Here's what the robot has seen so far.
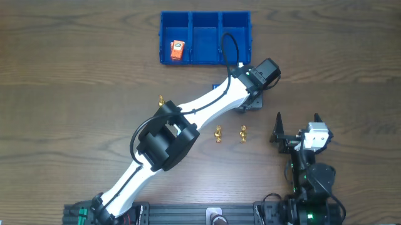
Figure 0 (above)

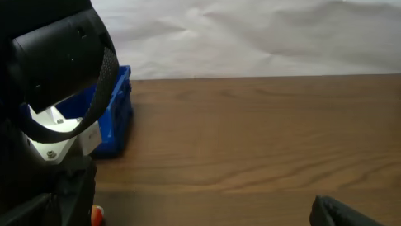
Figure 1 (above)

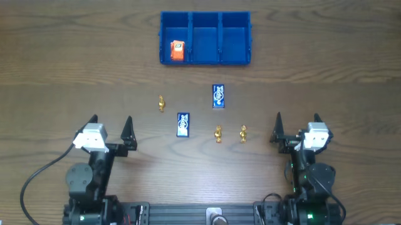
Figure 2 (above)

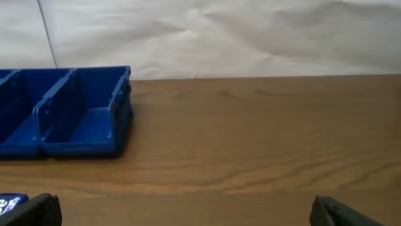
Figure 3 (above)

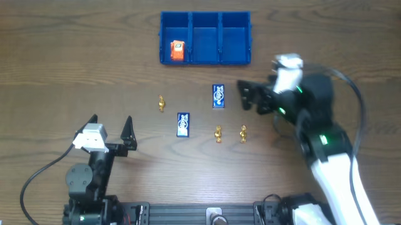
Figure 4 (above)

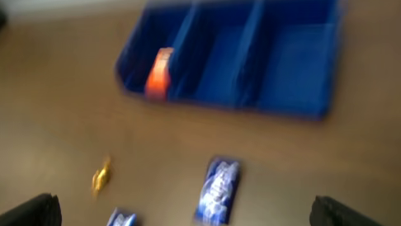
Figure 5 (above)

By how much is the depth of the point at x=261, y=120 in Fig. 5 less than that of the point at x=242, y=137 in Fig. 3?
6 cm
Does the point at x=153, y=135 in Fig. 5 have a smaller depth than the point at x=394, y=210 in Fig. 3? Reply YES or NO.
NO
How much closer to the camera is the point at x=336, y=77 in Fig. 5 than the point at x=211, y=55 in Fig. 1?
23 cm
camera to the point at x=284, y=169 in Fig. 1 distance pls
36 cm
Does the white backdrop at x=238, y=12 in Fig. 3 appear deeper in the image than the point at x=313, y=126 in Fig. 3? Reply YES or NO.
YES
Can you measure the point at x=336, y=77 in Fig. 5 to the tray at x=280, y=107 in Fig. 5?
9 cm
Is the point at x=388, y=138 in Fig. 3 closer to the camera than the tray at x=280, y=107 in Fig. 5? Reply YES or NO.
NO
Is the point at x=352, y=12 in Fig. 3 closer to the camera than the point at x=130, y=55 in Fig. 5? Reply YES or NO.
NO
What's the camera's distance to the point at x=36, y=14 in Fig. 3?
52 cm
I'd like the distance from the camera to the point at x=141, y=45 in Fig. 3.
56 cm
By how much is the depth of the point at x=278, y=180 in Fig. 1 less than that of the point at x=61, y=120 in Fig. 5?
16 cm
